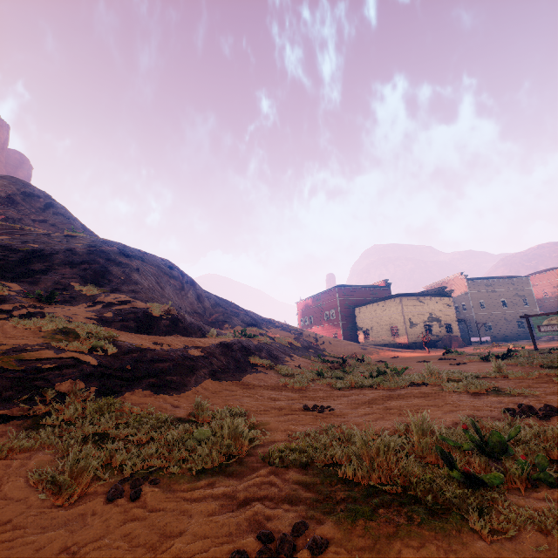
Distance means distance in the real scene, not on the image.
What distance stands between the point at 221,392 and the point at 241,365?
10.2 ft

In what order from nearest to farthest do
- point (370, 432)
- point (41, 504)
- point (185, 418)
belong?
point (41, 504) < point (370, 432) < point (185, 418)

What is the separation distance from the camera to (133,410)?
15.8 ft

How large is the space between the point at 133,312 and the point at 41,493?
9.04 metres

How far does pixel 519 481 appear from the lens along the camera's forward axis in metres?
2.19

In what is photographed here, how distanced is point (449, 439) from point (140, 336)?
8765 millimetres

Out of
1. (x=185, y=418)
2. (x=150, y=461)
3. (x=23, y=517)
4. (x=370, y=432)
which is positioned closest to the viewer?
(x=23, y=517)

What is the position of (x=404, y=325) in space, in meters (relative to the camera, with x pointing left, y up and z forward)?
(-16.59, -6.19, 37.00)

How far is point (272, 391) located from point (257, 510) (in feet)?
17.6

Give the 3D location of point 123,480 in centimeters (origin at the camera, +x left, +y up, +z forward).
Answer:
(148, -192, 265)

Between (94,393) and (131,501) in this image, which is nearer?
(131,501)

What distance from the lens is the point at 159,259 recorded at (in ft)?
79.1

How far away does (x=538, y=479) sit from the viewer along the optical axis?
2180mm

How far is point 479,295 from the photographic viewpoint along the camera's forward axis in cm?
5016

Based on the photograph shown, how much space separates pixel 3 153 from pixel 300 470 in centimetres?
9926

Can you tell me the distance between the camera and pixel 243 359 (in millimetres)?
10320

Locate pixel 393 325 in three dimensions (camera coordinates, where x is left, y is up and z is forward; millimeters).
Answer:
(-15898, -6468, 38688)

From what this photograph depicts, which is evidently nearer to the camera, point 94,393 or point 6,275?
point 94,393

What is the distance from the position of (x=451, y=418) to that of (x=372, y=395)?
7.90 feet

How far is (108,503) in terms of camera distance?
2359 mm

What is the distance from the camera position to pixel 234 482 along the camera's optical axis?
2.61 m

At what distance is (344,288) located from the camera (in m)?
48.8

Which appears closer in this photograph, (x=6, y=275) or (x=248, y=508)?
(x=248, y=508)
